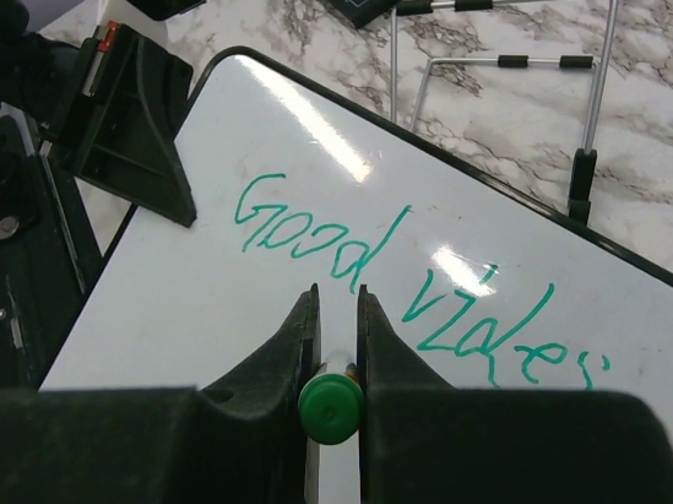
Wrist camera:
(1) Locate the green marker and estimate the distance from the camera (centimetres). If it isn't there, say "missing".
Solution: (331, 410), 7.6 cm
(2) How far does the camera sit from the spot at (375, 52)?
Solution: 48.5 cm
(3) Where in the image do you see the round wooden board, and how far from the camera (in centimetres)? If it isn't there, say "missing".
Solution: missing
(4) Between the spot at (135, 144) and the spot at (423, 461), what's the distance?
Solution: 32.4 cm
